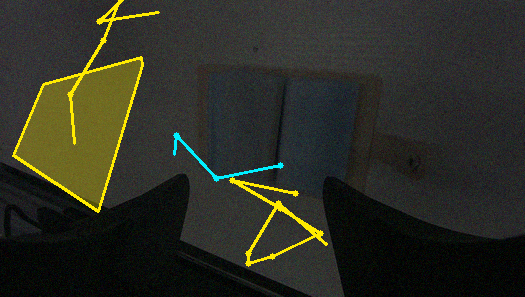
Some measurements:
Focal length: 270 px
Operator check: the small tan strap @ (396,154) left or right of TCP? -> right
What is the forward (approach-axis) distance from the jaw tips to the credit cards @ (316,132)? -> 65 millimeters
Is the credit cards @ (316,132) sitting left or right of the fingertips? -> right
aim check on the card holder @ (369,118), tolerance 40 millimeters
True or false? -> false
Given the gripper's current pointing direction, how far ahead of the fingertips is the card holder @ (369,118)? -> 63 millimeters
